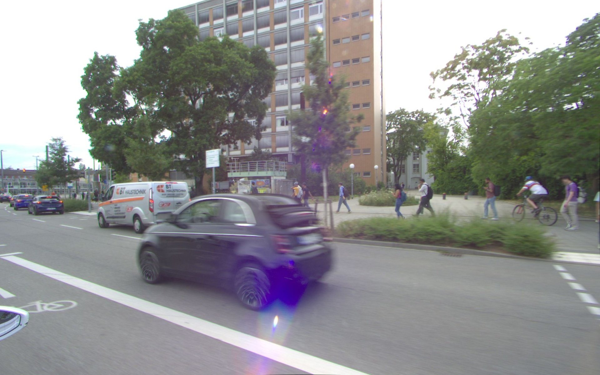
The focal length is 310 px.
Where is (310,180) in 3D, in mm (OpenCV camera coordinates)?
(1208, -1433, 35550)

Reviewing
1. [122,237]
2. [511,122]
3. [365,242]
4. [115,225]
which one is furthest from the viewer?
[115,225]

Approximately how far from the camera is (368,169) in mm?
50301

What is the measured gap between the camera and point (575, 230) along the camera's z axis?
9710 mm

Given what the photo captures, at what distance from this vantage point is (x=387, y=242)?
8761mm

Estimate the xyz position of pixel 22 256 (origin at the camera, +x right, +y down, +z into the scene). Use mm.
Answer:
(-6843, 1485, 7554)

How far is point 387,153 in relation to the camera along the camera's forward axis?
7211cm

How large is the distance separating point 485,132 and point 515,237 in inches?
340

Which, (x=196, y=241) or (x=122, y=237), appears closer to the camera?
(x=196, y=241)

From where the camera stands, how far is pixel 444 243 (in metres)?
8.50

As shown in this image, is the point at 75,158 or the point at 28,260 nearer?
the point at 28,260

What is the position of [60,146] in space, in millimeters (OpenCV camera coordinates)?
(-23537, -4443, 30133)

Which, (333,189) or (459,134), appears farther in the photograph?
(459,134)

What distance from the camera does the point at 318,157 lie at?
34.2 feet

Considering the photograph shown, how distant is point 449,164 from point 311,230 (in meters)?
41.6

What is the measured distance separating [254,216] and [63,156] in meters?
33.7

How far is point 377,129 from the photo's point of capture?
52.2 m

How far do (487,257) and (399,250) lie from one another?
2.04 m

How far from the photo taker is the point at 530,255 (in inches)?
279

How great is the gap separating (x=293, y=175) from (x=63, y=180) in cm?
2317

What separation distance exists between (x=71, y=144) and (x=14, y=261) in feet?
97.1

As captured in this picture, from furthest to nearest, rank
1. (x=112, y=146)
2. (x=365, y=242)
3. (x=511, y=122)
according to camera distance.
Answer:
(x=112, y=146)
(x=511, y=122)
(x=365, y=242)

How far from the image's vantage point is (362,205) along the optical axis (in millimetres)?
21284
